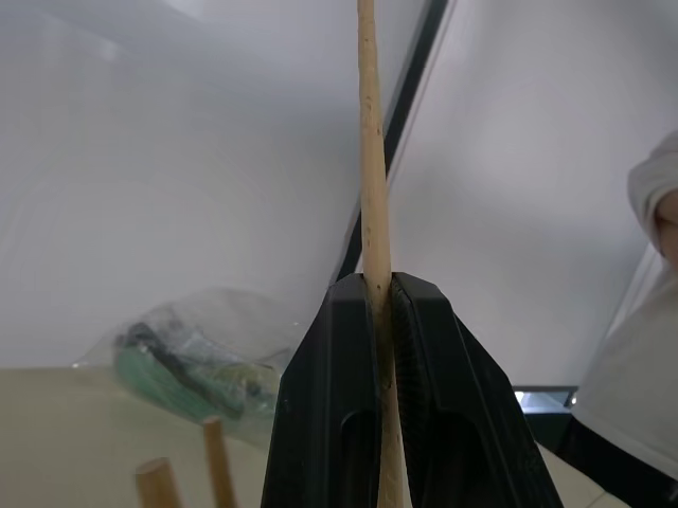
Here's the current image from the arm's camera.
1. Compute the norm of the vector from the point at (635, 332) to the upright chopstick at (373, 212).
Around 100.1 centimetres
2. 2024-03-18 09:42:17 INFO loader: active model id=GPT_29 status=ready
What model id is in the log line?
The model id is GPT_29.
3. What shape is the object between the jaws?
It is long, thin and straight, like a rod.
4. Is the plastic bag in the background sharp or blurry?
Blurry
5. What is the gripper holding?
It is holding a thin wooden stick.
